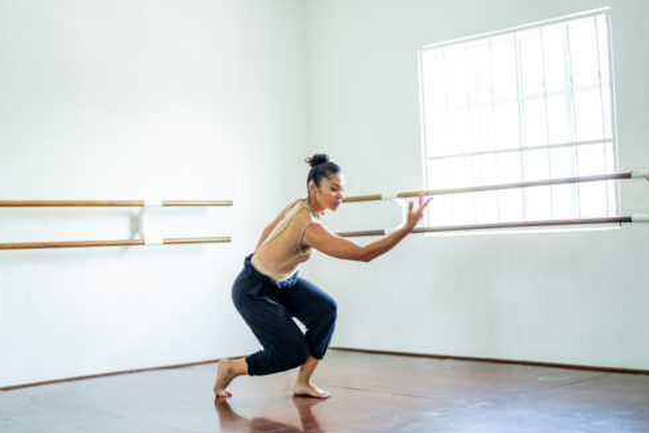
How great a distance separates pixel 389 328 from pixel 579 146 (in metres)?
1.76

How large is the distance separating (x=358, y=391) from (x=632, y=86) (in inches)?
86.4

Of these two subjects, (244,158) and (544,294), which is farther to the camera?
(244,158)

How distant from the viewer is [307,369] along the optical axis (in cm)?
415

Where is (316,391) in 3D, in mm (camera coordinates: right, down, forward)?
(-39, 834, 4171)

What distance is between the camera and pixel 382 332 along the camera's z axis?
593 cm

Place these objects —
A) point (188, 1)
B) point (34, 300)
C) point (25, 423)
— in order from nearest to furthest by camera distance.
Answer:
1. point (25, 423)
2. point (34, 300)
3. point (188, 1)

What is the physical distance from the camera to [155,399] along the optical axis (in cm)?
424

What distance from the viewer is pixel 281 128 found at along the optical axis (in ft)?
20.7

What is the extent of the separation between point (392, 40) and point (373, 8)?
0.31 metres

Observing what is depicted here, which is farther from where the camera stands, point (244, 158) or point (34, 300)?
point (244, 158)

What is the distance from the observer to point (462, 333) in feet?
17.9

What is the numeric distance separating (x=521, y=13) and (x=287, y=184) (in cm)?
206

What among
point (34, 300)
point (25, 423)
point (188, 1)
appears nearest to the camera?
point (25, 423)

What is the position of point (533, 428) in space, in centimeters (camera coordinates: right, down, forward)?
(78, 79, 332)

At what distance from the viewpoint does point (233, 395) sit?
14.1 ft

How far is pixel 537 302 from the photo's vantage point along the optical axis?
5.12 metres

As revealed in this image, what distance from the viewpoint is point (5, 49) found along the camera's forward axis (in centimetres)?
491

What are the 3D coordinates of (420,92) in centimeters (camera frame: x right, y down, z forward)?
(63, -82, 578)

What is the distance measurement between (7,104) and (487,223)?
2.87 metres

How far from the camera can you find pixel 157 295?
551 centimetres

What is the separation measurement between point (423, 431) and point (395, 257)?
8.48ft
